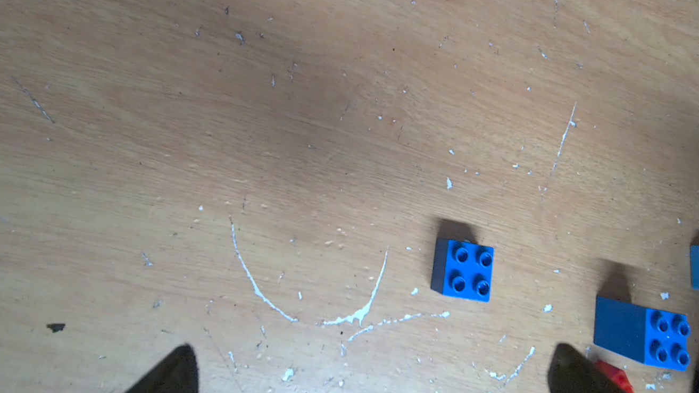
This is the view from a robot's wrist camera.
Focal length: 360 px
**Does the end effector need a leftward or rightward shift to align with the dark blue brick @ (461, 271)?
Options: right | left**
right

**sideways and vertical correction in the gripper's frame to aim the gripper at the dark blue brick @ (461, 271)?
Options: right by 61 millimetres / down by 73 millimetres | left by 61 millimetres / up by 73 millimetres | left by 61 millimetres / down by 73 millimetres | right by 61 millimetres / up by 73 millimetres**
right by 61 millimetres / down by 73 millimetres

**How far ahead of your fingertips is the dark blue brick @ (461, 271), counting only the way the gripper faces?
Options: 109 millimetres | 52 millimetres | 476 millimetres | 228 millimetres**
109 millimetres

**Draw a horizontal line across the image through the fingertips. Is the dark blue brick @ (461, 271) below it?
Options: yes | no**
no

